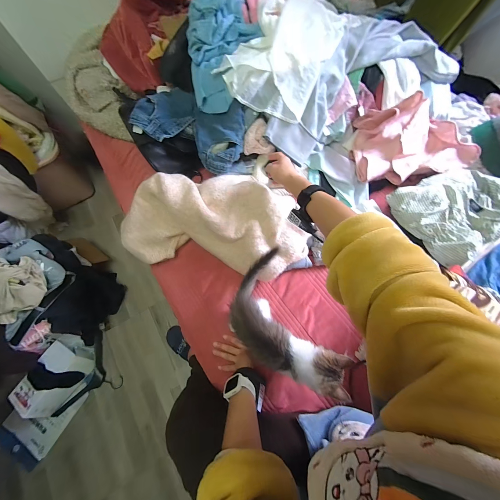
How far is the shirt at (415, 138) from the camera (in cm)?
68.4
